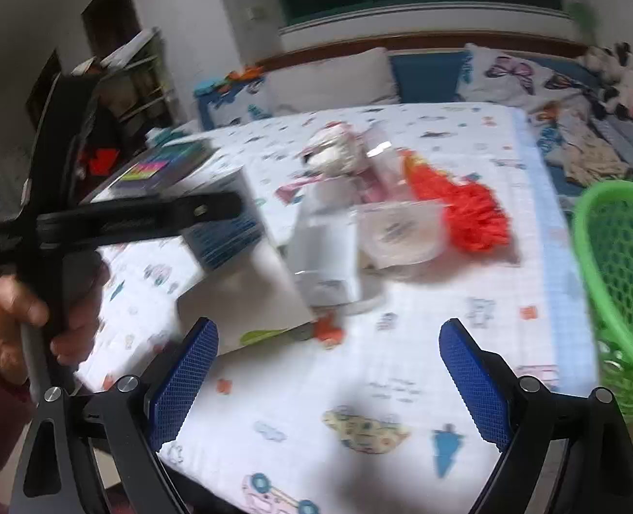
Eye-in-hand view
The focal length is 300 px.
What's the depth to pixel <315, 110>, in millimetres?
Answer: Roughly 1197 millimetres from the viewpoint.
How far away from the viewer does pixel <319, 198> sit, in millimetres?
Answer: Close to 331 millimetres.
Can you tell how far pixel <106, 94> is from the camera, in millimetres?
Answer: Depth: 1517 millimetres.
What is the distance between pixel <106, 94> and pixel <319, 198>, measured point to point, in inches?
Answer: Roughly 86.8 inches in a straight line.
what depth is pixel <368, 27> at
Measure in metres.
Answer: Looks like 1.539 metres.
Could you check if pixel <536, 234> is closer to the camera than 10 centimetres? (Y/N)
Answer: N
